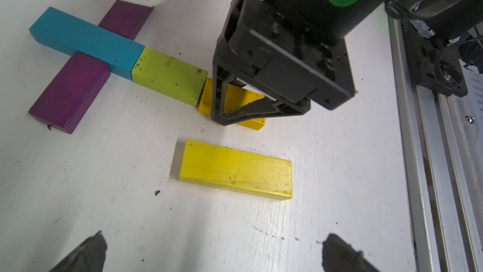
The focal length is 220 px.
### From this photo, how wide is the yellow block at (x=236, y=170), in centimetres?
3.0 centimetres.

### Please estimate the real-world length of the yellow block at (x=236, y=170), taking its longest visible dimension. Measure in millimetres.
98 millimetres.

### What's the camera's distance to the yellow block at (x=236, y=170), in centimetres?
17.5 centimetres.

